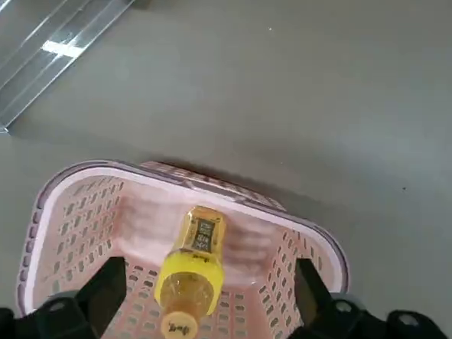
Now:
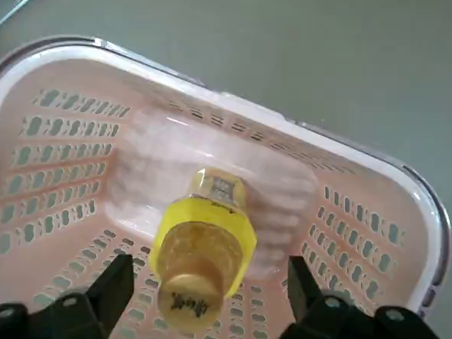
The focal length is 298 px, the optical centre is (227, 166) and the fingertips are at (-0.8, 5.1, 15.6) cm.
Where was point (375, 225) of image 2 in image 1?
[312, 254]
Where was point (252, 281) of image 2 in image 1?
[236, 290]
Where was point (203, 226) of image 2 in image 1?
[188, 274]
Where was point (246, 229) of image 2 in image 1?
[216, 271]
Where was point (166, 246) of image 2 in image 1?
[164, 288]
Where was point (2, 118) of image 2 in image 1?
[53, 215]
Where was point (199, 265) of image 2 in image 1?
[185, 304]
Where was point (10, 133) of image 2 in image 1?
[57, 220]
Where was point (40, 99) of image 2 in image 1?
[73, 193]
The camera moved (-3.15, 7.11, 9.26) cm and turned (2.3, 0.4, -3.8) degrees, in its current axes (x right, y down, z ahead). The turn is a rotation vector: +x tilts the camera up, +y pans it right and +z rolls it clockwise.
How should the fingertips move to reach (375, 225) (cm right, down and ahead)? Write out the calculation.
Match in image 1: (312, 254)
Lens distortion: small
Corrected for the turn = (312, 254) rotated by (-2.3, -0.4, 3.8) degrees = (304, 272)
Disparity in x = 304 - 375 = -71 px
Pixels from centre = 304 - 227 = 77 px
Depth = (focal length × move right - pixels from centre × move ahead) / disparity = (298 × (-3.15) - 77 × 9.26) / (-71) = (-938.7 - 713.02) / (-71) = -1651.72 / (-71) = 23.3 cm
Right of the camera ≈ 11.8 cm
Down from the camera ≈ 4.6 cm
Offset = (right, down, depth) - fingertips = (11.8, 4.6, 23.3) - (-0.8, 5.1, 15.6) = (12.6, -0.5, 7.7) cm
If I closed now, would that point be between the fingertips? no
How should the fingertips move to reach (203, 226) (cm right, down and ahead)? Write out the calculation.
Match in image 1: (188, 274)
Lens distortion: small
Corrected for the turn = (188, 274) rotated by (-2.3, -0.4, 3.8) degrees = (178, 285)
Disparity in y = 285 - 226 = 59 px
Pixels from centre = 285 - 166 = 119 px
Depth = (focal length × move down - pixels from centre × move ahead) / disparity = (298 × 7.11 - 119 × 9.26) / 59 = (2118.78 - 1101.94) / 59 = 1016.84 / 59 = 17.2 cm
Right of the camera = (x - centre x) × depth / focal length = (203 - 227) × 17.2 / 298 = -1.4 cm
Down from the camera = (y - centre y) × depth / focal length = (226 - 166) × 17.2 / 298 = 3.5 cm
Offset = (right, down, depth) - fingertips = (-1.4, 3.5, 17.2) - (-0.8, 5.1, 15.6) = (-0.6, -1.6, 1.6) cm
If I closed now, would that point be between the fingertips? no
